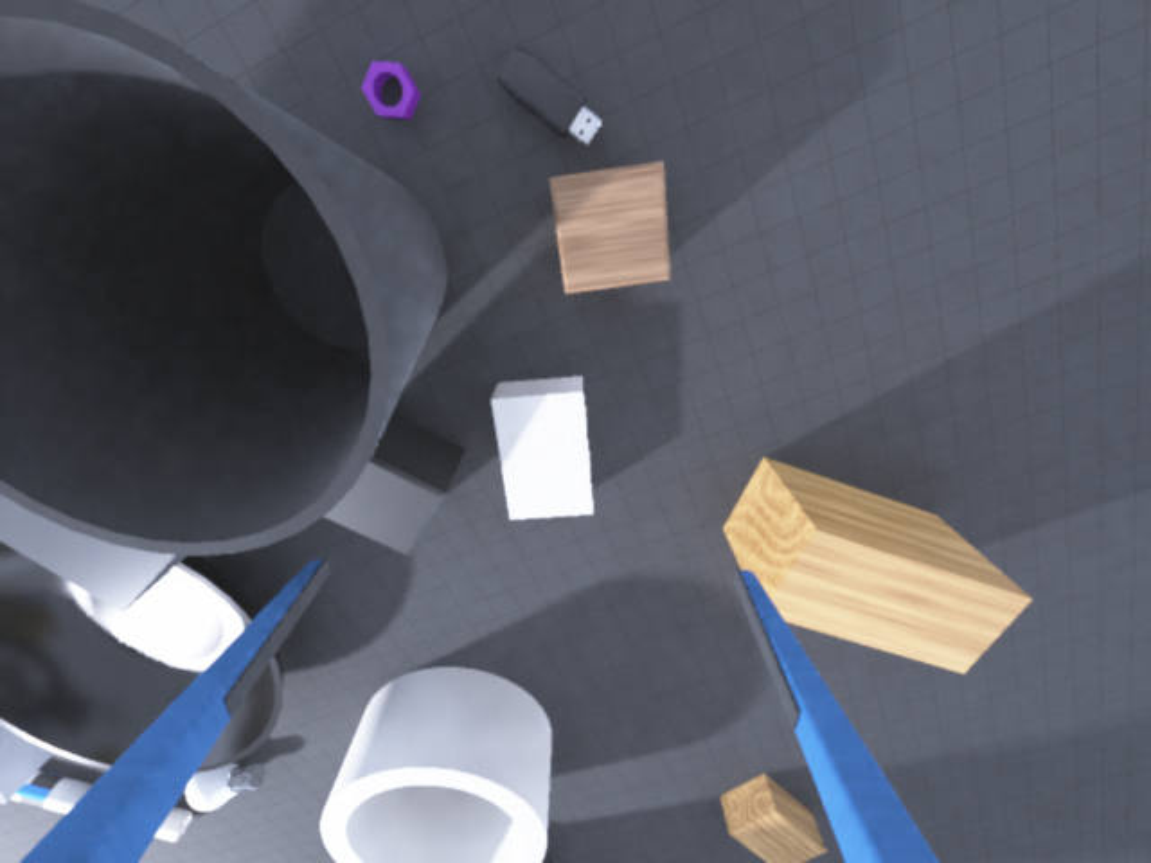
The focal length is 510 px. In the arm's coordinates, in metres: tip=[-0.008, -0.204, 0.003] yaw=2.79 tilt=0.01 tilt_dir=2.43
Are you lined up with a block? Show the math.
Block: pixel (544, 446)
Where the gripper would land: (546, 454)
Offset right in the image ≈ -0.001 m
Offset up in the image ≈ 0.003 m
Image right, in the arm's axes = (cos(yaw), sin(yaw)) = (cos(2.79), sin(2.79)) = (-0.939, 0.344)
Image up, in the arm's axes = (-sin(yaw), cos(yaw)) = (-0.344, -0.939)
Move = offset right · image right + offset up · image up = -0.001 · (-0.939, 0.344) + 0.003 · (-0.344, -0.939) = (0.000, -0.003) m
New position = tip + move = (-0.008, -0.204) + (0.000, -0.003) = (-0.008, -0.207) m
Length of the move = √(0.000² + (-0.003)²) = 0.003 m
Lined up (within 0.02 m)? 0.003 < 0.02, so yes
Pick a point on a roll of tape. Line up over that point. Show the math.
Roll of tape: pixel (452, 748)
Where the gripper would land: (546, 454)
Offset right in the image ≈ -0.037 m
Offset up in the image ≈ -0.125 m
Image right, in the arm's axes = (cos(yaw), sin(yaw)) = (cos(2.79), sin(2.79)) = (-0.939, 0.344)
Image up, in the arm's axes = (-sin(yaw), cos(yaw)) = (-0.344, -0.939)
Move = offset right · image right + offset up · image up = -0.037 · (-0.939, 0.344) + (-0.125) · (-0.344, -0.939) = (0.078, 0.105) m
New position = tip + move = (-0.008, -0.204) + (0.078, 0.105) = (0.070, -0.099) m
Length of the move = √(0.078² + 0.105²) = 0.131 m
Lined up before moving (within 0.02 m)? 0.131 ≥ 0.02, so no
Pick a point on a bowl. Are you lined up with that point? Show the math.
Bowl: pixel (121, 664)
Where the gripper would land: (546, 454)
Offset right in the image ≈ -0.198 m
Offset up in the image ≈ -0.120 m
Image right, in the arm's axes = (cos(yaw), sin(yaw)) = (cos(2.79), sin(2.79)) = (-0.939, 0.344)
Image up, in the arm's axes = (-sin(yaw), cos(yaw)) = (-0.344, -0.939)
Move = offset right · image right + offset up · image up = -0.198 · (-0.939, 0.344) + (-0.120) · (-0.344, -0.939) = (0.227, 0.045) m
New position = tip + move = (-0.008, -0.204) + (0.227, 0.045) = (0.219, -0.159) m
Length of the move = √(0.227² + 0.045²) = 0.231 m
Lined up (within 0.02 m)? 0.231 ≥ 0.02, so no
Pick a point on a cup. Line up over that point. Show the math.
Cup: pixel (189, 293)
Where the gripper would land: (546, 454)
Offset right in the image ≈ -0.096 m
Offset up in the image ≈ 0.055 m
Image right, in the arm's axes = (cos(yaw), sin(yaw)) = (cos(2.79), sin(2.79)) = (-0.939, 0.344)
Image up, in the arm's axes = (-sin(yaw), cos(yaw)) = (-0.344, -0.939)
Move = offset right · image right + offset up · image up = -0.096 · (-0.939, 0.344) + 0.055 · (-0.344, -0.939) = (0.071, -0.085) m
New position = tip + move = (-0.008, -0.204) + (0.071, -0.085) = (0.063, -0.289) m
Length of the move = √(0.071² + (-0.085)²) = 0.111 m
Lined up before moving (within 0.02 m)? 0.111 ≥ 0.02, so no
